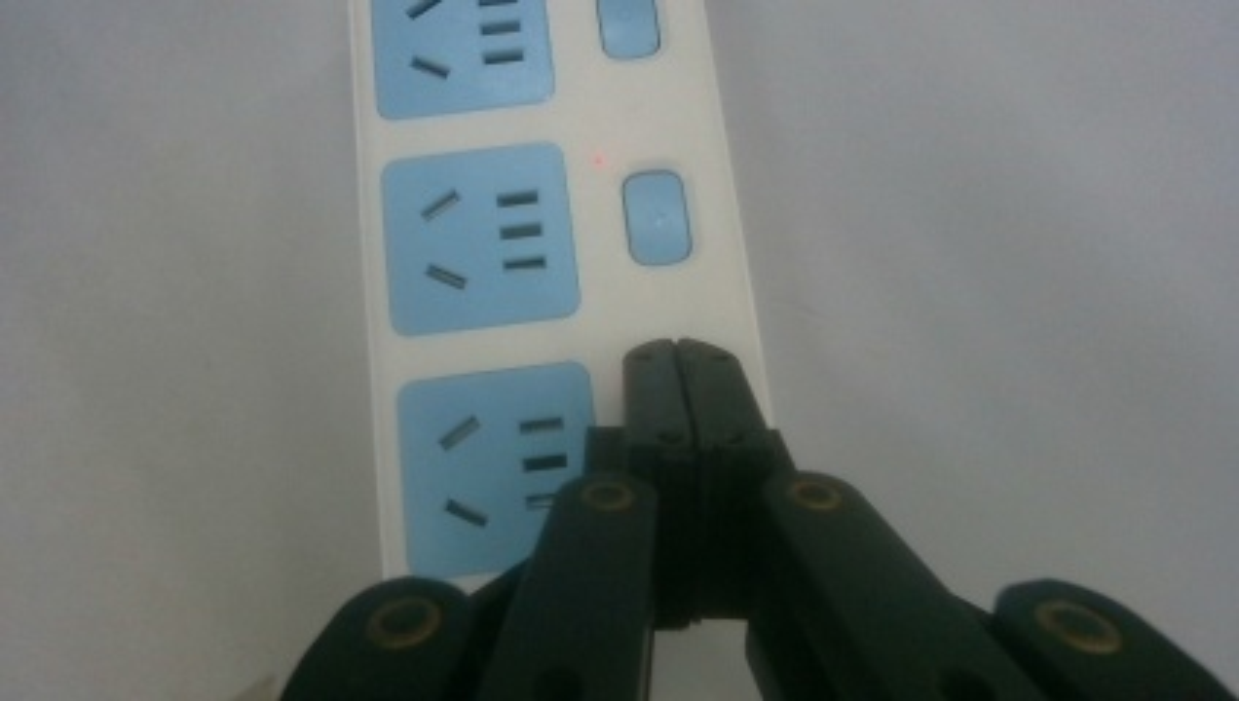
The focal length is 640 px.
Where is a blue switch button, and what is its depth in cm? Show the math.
Position in the image: (656, 217)
Edges: (651, 170), (661, 262)
Size in pixels = √((661 − 651)² + (262 − 170)²) = 93 px
Real size ≈ 1.8 cm
Depth = focal length × real size / size in pixels = 640 × 1.8 / 93 = 12.4 cm
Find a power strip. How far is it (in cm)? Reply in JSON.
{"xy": [439, 381], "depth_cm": 11.2}
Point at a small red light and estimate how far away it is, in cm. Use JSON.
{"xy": [597, 159], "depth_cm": 11.9}
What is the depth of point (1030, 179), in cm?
14.9
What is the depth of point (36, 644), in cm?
13.3
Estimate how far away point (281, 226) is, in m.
0.147
